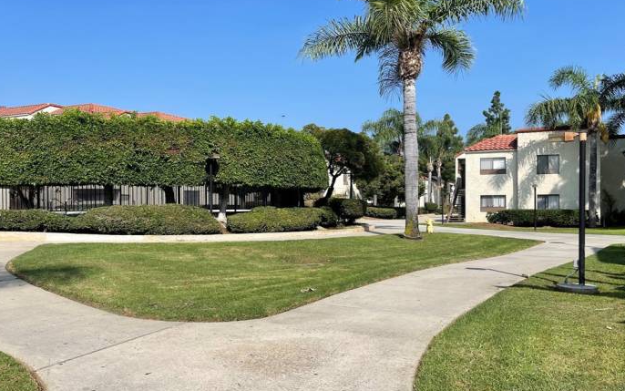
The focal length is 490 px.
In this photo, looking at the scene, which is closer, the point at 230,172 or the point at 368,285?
the point at 368,285

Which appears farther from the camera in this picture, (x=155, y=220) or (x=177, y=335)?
(x=155, y=220)

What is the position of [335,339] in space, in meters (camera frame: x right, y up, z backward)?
(0.27, -1.70, -5.82)

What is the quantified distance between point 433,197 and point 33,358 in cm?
7722

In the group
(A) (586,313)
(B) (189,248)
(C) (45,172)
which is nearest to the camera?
(A) (586,313)

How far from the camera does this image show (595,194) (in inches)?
1327

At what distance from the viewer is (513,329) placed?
608 centimetres

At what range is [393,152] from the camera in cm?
6039

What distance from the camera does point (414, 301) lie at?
809cm

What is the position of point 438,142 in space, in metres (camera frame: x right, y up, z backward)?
(14.53, 6.08, -57.08)

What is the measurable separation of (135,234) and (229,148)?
5.06 metres

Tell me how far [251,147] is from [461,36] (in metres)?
9.51

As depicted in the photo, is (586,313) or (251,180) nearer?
(586,313)

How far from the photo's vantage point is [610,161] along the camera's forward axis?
37513 millimetres

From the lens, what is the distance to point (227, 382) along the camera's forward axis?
442 cm

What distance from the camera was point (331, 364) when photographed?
194 inches

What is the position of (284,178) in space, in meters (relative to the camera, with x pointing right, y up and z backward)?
(-1.20, 0.75, -21.38)

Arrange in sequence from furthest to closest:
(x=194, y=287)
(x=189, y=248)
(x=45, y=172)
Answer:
(x=45, y=172)
(x=189, y=248)
(x=194, y=287)

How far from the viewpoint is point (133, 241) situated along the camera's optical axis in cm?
1612

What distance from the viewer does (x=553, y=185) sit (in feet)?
118

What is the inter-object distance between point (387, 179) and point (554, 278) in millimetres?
44056

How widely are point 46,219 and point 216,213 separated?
6.93m

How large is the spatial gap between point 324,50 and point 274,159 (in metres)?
4.96
